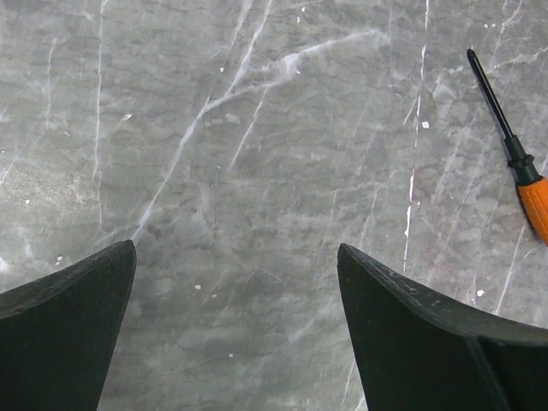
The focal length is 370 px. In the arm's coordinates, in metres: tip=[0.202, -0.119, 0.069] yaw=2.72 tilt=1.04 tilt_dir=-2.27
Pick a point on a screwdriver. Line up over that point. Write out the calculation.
Screwdriver: at (545, 207)
Going straight down, the gripper lands at: (191, 248)
Gap right in the image ≈ 0.293 m
Gap up in the image ≈ 0.035 m
Image right, in the arm's axes = (cos(yaw), sin(yaw)) = (cos(2.72), sin(2.72)) = (-0.912, 0.409)
Image up, in the arm's axes = (-sin(yaw), cos(yaw)) = (-0.409, -0.912)
Move = gap right · image right + gap up · image up = 0.293 · (-0.912, 0.409) + 0.035 · (-0.409, -0.912) = (-0.282, 0.088) m
New position = tip + move = (0.202, -0.119) + (-0.282, 0.088) = (-0.080, -0.031) m
Length of the move = √((-0.282)² + 0.088²) = 0.295 m
Lined up before the move (within 0.02 m)? 0.295 ≥ 0.02, so no
